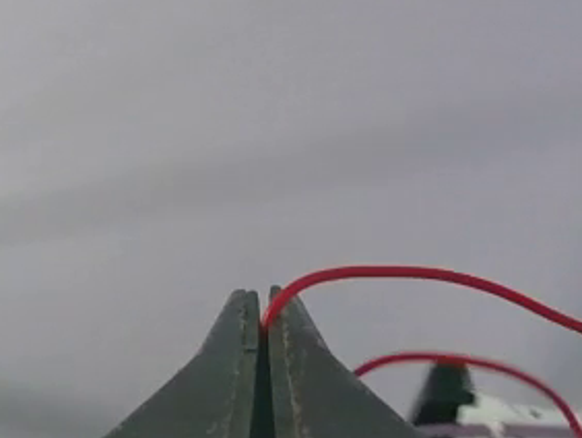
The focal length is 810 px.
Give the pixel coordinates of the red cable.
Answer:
(525,302)

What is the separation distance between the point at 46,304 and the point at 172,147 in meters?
0.218

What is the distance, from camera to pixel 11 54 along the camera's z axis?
0.832m

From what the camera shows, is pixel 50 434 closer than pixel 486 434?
No

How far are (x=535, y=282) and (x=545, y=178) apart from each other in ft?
0.424

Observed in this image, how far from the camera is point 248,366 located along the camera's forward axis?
101 mm

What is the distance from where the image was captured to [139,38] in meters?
0.860

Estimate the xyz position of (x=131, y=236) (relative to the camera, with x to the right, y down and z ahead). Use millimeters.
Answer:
(-176, 19, 883)

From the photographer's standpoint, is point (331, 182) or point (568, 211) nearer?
point (331, 182)

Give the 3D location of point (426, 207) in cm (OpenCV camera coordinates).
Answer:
(16.0, -1.4, 96.4)

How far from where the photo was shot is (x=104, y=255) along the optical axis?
879 millimetres

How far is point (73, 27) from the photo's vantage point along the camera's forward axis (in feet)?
2.766

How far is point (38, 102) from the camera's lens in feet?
2.766

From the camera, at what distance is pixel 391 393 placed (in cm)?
98.5

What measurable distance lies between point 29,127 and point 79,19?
0.125 meters

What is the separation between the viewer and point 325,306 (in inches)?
37.29

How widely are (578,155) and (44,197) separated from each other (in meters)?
0.642

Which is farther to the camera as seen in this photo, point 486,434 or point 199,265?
point 199,265
